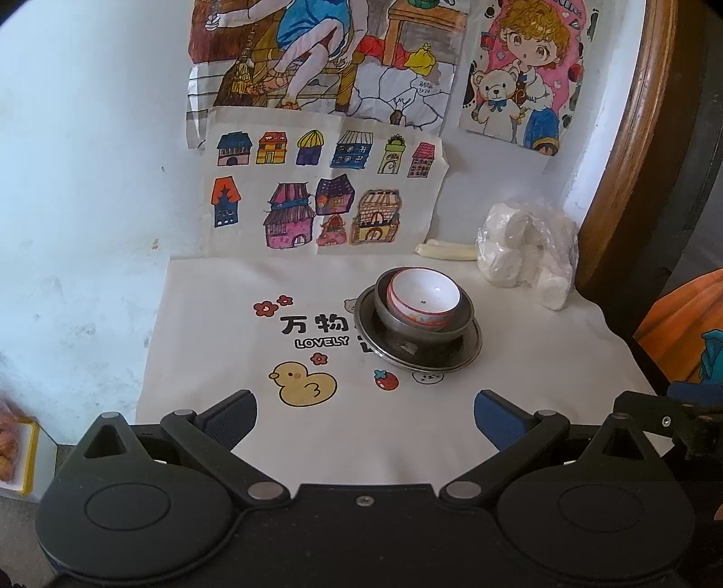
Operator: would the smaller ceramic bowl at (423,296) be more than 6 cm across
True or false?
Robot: True.
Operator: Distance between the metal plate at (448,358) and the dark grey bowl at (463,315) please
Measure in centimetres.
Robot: Roughly 5.6 cm.
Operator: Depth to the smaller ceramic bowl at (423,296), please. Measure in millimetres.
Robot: Roughly 409 mm.
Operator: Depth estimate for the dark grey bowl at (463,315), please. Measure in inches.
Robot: Roughly 15.6 in.
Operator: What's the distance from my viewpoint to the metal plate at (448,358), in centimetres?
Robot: Roughly 38.3 cm.
